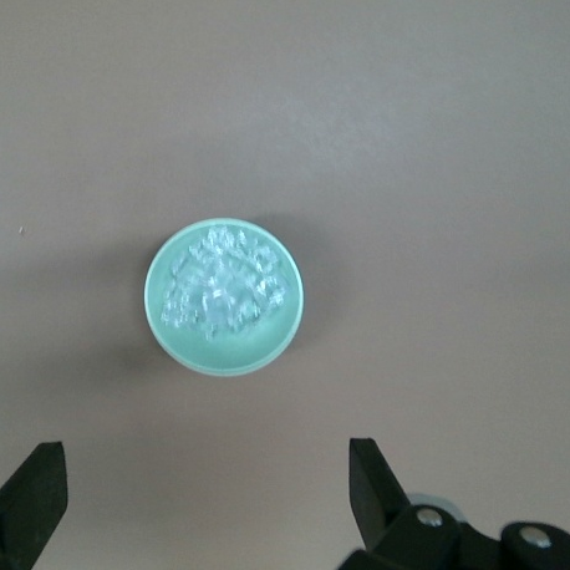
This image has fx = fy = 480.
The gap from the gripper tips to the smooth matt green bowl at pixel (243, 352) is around 267 mm.
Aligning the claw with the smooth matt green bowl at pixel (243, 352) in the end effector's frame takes 17 mm right and 42 mm down.
